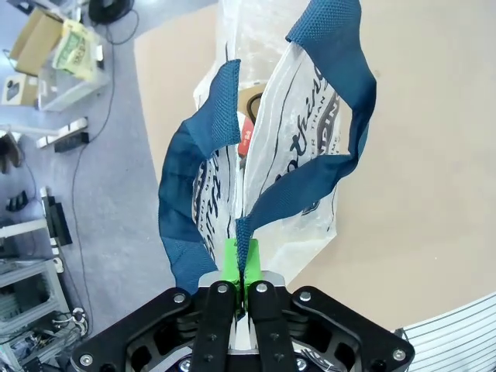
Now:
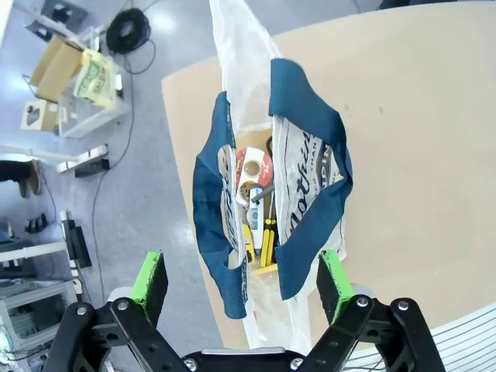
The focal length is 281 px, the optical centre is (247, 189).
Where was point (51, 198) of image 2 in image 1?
[31, 174]
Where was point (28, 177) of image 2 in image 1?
[7, 152]
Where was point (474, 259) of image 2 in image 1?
[475, 243]
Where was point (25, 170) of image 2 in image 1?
[4, 145]
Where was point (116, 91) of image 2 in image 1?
[97, 62]
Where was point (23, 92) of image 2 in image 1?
[4, 67]
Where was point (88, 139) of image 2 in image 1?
[68, 112]
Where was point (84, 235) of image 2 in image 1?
[64, 211]
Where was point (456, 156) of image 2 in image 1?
[459, 130]
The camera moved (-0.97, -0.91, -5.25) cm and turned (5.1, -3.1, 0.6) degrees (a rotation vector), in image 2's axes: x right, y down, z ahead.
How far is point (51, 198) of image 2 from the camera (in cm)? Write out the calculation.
In image 1: (31, 174)
Lens distortion: too large to triangulate
Depth by eye ≈ 172.9 cm
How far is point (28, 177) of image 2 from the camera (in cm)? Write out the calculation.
In image 1: (7, 152)
Lens distortion: too large to triangulate
Depth by eye ≈ 180.7 cm
